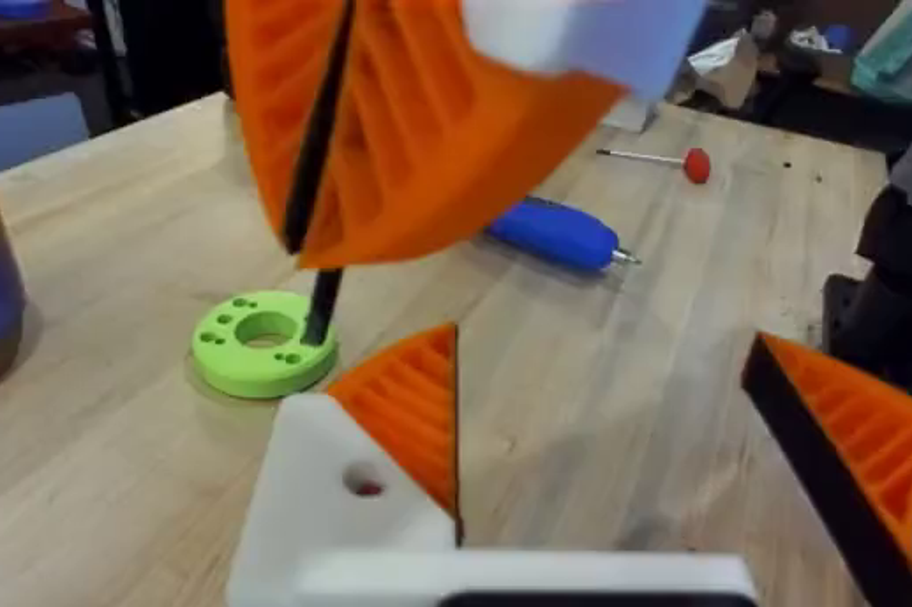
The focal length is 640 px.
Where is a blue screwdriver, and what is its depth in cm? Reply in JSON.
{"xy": [547, 228], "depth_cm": 51.9}
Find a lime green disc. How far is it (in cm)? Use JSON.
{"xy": [253, 359], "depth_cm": 38.6}
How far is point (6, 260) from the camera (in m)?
0.36
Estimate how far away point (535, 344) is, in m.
0.45
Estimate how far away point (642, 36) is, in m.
0.09
